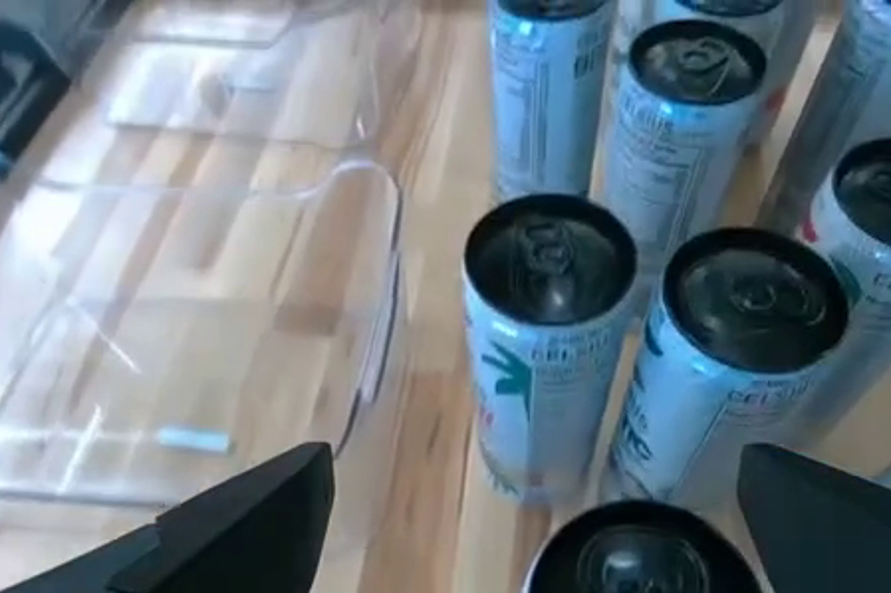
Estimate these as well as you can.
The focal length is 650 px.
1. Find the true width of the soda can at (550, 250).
4.9 cm
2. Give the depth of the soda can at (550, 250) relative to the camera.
20.3 cm
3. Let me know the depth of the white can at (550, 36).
27.6 cm
